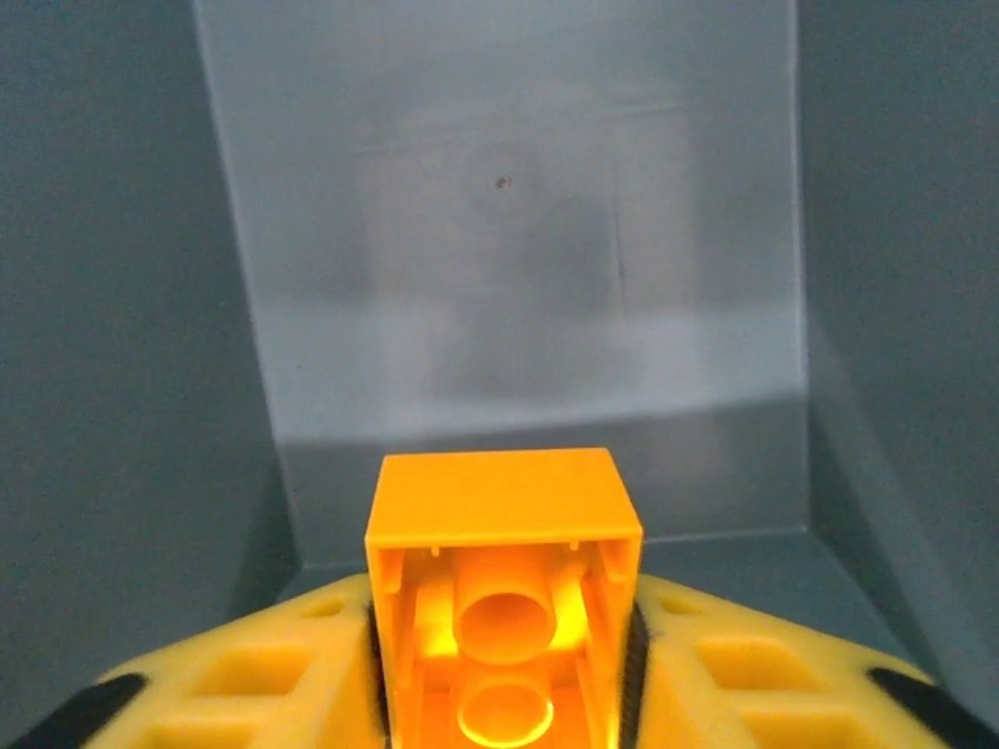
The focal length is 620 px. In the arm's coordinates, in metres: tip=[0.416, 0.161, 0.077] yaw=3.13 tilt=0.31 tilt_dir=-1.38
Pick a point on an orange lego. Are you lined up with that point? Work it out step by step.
Orange lego: pixel (503, 523)
Spot straight below the gripper: (502, 607)
Error right in the image ≈ 0.001 m
Error up in the image ≈ 0.020 m
Image right, in the arm's axes = (cos(yaw), sin(yaw)) = (cos(3.13), sin(3.13)) = (-1.000, 0.012)
Image up, in the arm's axes = (-sin(yaw), cos(yaw)) = (-0.012, -1.000)
Move = error right × image right + error up × image up = 0.001 × (-1.000, 0.012) + 0.020 × (-0.012, -1.000) = (-0.001, -0.020) m
Goal = tip + move = (0.416, 0.161) + (-0.001, -0.020) = (0.415, 0.141) m
Distance to move = √((-0.001)² + (-0.020)²) = 0.02002 m
Lined up (within 0.02 m)? 0.02002 ≥ 0.02, so no
